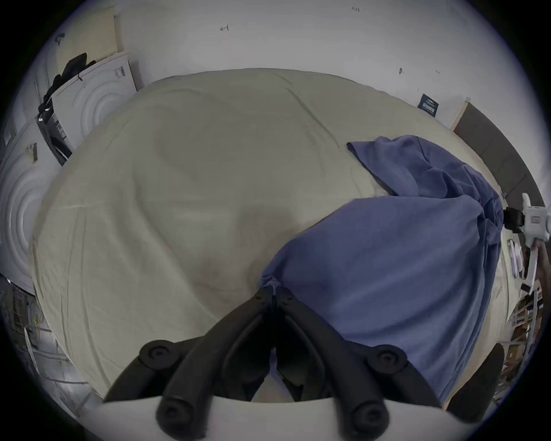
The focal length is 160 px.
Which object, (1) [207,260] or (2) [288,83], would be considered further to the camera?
(2) [288,83]

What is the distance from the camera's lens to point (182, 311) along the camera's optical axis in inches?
3.68

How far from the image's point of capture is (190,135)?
192mm

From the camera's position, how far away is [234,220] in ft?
0.426

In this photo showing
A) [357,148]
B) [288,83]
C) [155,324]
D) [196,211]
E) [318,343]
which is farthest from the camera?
[288,83]

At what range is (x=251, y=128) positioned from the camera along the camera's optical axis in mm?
198

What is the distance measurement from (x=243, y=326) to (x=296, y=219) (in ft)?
0.295

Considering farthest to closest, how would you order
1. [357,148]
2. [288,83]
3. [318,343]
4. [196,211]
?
[288,83] → [357,148] → [196,211] → [318,343]

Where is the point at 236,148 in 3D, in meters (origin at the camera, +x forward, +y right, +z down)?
(0.175, -0.045, -0.084)

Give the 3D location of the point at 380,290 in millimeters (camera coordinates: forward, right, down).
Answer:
(116, 92, 61)

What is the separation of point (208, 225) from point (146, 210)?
0.076 m

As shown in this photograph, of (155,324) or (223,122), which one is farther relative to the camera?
(223,122)

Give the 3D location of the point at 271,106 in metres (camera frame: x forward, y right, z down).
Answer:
(0.240, -0.008, -0.200)

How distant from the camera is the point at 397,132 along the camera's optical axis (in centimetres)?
25.0

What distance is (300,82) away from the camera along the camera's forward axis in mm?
367

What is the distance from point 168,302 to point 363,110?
468mm

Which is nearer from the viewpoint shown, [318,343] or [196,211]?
[318,343]

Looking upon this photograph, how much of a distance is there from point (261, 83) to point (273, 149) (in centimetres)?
33.7

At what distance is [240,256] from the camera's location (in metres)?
0.116

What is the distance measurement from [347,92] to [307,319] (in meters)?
0.567

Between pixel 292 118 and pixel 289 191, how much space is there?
15.2 centimetres

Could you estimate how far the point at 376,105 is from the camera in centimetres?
34.0

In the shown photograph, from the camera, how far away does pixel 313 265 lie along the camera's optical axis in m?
0.118
